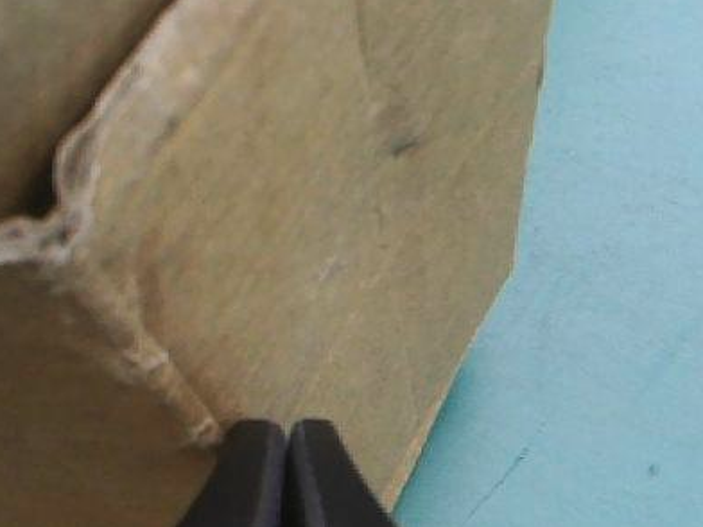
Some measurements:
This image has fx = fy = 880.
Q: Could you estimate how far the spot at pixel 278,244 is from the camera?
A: 0.117 metres
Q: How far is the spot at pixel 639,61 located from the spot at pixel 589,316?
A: 0.114 metres
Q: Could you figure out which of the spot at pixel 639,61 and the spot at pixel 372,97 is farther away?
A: the spot at pixel 639,61
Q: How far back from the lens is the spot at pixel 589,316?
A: 0.292 metres
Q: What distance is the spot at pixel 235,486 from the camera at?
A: 0.097 metres
